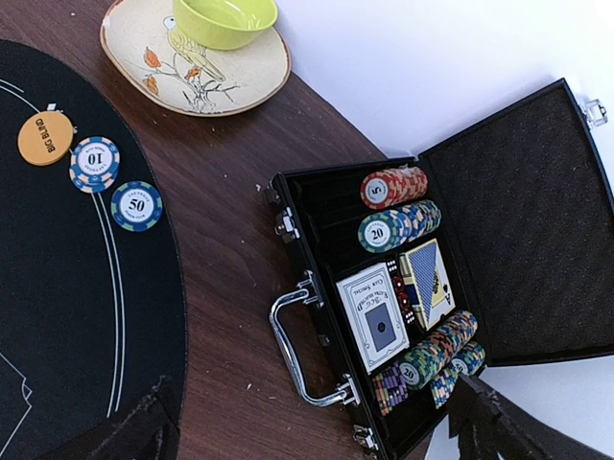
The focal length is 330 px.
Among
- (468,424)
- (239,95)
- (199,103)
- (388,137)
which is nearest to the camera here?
(468,424)

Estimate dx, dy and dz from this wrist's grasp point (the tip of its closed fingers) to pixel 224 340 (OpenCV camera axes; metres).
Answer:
(-0.069, 0.033, 0.144)

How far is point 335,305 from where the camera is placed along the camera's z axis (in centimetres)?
25.9

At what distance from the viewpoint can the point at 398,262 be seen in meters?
0.34

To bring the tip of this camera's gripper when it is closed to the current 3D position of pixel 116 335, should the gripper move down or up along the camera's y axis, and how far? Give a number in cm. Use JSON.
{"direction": "down", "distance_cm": 2.1}

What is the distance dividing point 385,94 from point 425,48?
0.254ft

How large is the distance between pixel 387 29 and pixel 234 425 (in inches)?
15.50

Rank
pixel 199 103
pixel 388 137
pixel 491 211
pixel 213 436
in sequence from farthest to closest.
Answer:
1. pixel 388 137
2. pixel 491 211
3. pixel 199 103
4. pixel 213 436

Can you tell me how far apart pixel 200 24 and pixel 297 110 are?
0.478ft

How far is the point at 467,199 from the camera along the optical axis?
358mm

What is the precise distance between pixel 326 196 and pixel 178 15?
0.760 feet

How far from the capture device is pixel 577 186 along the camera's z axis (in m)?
0.25

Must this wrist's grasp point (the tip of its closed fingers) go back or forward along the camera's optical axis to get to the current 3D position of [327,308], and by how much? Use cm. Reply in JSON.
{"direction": "forward", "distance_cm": 16.6}

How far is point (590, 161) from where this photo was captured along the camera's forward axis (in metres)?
0.24

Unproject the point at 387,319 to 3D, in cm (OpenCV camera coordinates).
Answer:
(7.1, 8.7, 29.5)

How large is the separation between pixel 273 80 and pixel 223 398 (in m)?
0.30

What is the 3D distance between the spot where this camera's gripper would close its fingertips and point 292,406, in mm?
185

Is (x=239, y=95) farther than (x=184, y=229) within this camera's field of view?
Yes

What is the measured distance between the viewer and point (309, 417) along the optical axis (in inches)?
9.94

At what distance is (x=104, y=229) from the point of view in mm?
206

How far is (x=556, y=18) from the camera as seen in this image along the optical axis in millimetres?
198

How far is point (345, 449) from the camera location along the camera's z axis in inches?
10.22

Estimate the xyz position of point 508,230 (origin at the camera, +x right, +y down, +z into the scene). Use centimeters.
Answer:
(22.5, 0.4, 32.6)

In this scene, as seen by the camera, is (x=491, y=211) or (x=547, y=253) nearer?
(x=547, y=253)

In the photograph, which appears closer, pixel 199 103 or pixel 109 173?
pixel 109 173

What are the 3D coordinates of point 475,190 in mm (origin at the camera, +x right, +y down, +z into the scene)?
(192, -44, 348)

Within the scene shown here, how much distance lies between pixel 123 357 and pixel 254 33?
11.74 inches
